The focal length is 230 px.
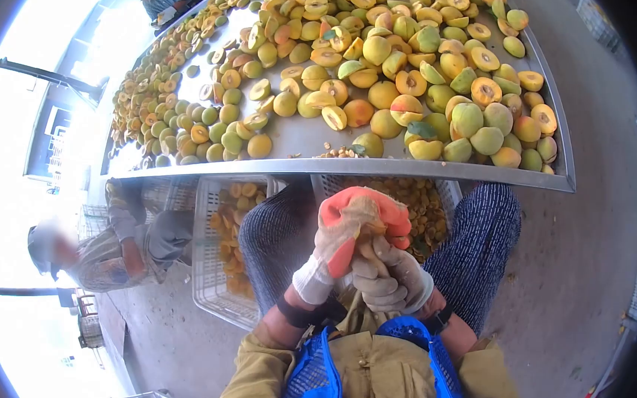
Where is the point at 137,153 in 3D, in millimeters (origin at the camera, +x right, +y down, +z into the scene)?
(-893, -236, 856)

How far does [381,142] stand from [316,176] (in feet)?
0.773

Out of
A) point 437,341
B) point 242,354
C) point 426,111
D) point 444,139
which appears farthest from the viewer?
point 426,111

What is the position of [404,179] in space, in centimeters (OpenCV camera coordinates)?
(28.8, -6.6, 73.1)

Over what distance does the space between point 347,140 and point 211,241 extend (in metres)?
0.695

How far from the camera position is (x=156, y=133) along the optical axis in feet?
2.314

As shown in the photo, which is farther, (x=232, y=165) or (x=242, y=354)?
(x=232, y=165)

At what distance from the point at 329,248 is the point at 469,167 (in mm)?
245

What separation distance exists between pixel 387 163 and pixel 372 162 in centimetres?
2.5

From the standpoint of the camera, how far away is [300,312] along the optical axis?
305 millimetres

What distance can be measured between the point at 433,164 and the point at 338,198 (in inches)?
6.67

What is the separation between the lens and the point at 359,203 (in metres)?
0.244

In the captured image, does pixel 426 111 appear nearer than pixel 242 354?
No

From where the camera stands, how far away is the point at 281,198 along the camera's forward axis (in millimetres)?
501

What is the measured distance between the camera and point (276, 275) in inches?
16.57

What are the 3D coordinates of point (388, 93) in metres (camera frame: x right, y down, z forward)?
(0.132, -0.199, 0.384)

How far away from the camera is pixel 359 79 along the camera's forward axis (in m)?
0.399

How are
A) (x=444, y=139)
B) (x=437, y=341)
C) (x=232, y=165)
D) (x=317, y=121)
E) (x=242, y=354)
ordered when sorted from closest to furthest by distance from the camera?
(x=437, y=341) → (x=242, y=354) → (x=444, y=139) → (x=317, y=121) → (x=232, y=165)

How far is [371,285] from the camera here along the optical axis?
268 mm

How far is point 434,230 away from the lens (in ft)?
2.191

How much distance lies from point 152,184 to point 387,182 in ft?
4.078

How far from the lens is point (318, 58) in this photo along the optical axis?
41.4 centimetres
